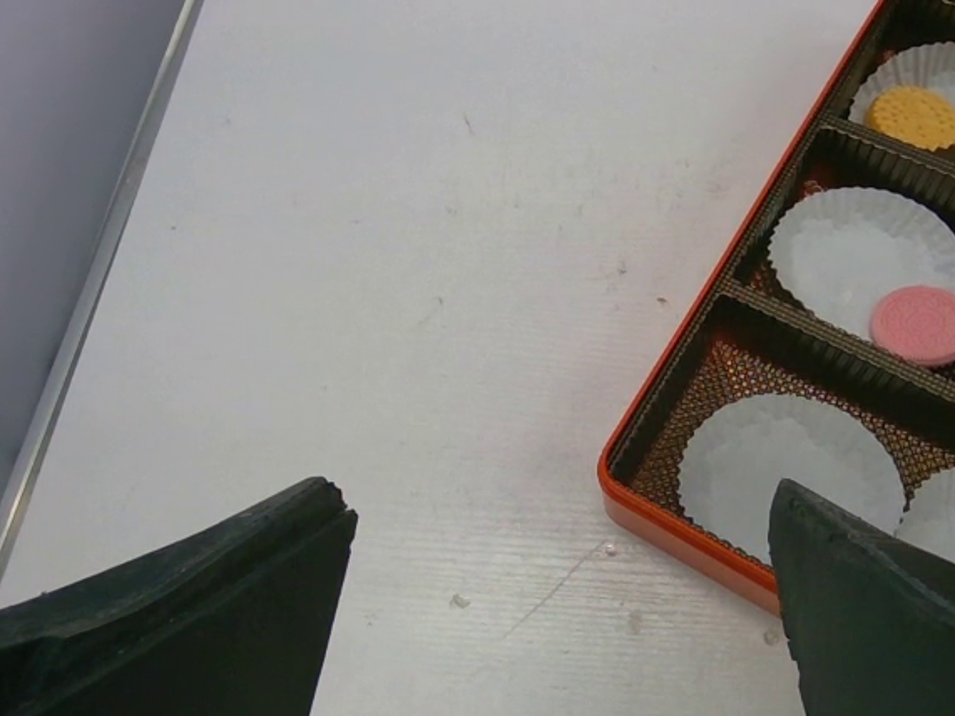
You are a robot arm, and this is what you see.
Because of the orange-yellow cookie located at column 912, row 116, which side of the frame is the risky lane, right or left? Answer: Right
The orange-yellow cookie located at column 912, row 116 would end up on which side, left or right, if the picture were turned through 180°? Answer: Left
